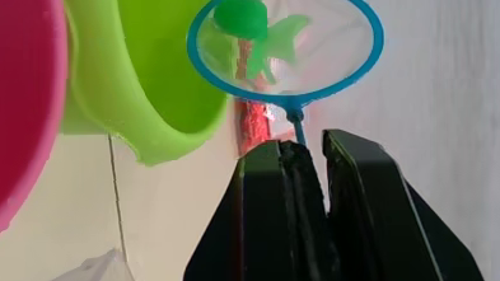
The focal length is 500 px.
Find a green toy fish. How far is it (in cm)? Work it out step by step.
Location: (239, 15)
Edges: (218, 27), (294, 53)
Size in pixels = sqrt((294 - 218)^2 + (53 - 27)^2) = 80 px
True size ≈ 3.0 cm
Distance = focal length * true size / size in pixels = 500 * 3.0 / 80 = 18.8 cm
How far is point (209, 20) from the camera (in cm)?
18.3
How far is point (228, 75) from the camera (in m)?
0.177
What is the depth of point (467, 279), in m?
0.060
